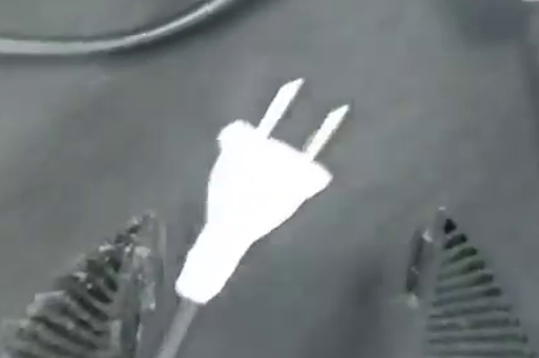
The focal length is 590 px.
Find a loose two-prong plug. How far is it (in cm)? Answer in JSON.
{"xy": [255, 180], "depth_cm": 13.5}
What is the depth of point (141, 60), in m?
0.13
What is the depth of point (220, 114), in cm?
13.2
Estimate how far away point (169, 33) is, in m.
0.13
